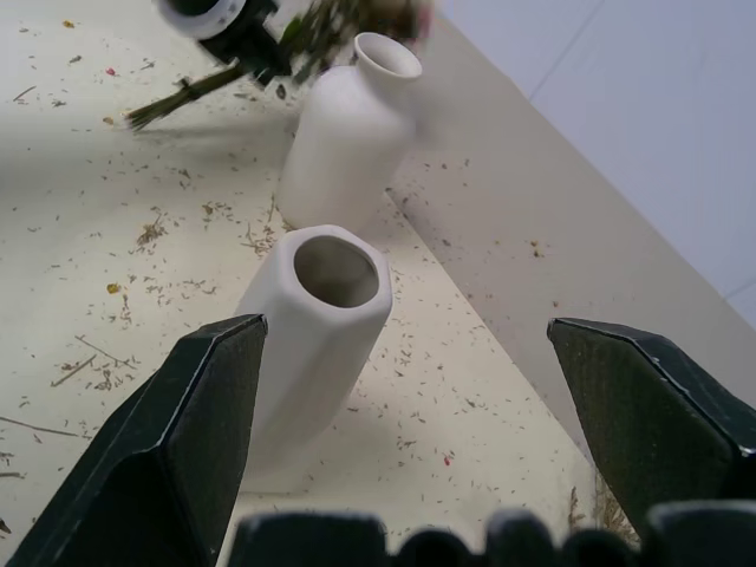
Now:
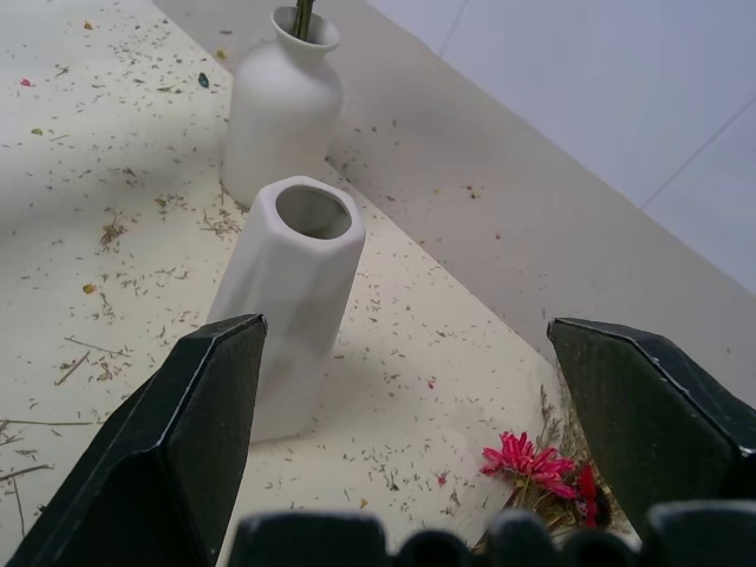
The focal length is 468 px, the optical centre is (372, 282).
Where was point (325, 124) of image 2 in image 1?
[388, 159]
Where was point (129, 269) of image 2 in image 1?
[158, 275]
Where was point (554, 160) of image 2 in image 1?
[634, 228]
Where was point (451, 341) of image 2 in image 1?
[480, 414]
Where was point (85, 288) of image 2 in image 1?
[109, 287]
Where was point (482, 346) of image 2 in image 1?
[514, 426]
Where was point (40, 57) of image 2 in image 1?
[131, 49]
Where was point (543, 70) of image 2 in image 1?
[639, 131]
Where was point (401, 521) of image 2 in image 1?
out of view
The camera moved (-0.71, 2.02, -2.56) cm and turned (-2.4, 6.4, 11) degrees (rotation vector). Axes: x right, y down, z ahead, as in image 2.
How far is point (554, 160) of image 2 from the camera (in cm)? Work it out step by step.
Same point in image 1: (634, 228)
Lens distortion: small
Without the rotation = (634, 228) rotated by (2.4, -6.4, -11) degrees = (555, 169)
Shift in y = 169 - 160 = 9 px, too small to triangulate
Depth by eye ≈ 65.7 cm
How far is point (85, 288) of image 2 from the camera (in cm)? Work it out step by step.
Same point in image 1: (109, 287)
Lens distortion: small
Without the rotation = (109, 287) rotated by (2.4, -6.4, -11) degrees = (41, 326)
Shift in x = 41 - 85 = -44 px
Pixels from centre = 41 - 372 = -331 px
Depth = (focal length · move right - pixels from centre · move ahead) / shift = (468 · (-0.71) - (-331) · (-2.56)) / (-44) = (-332.28 - 847.36) / (-44) = -1179.64 / (-44) = 26.8 cm
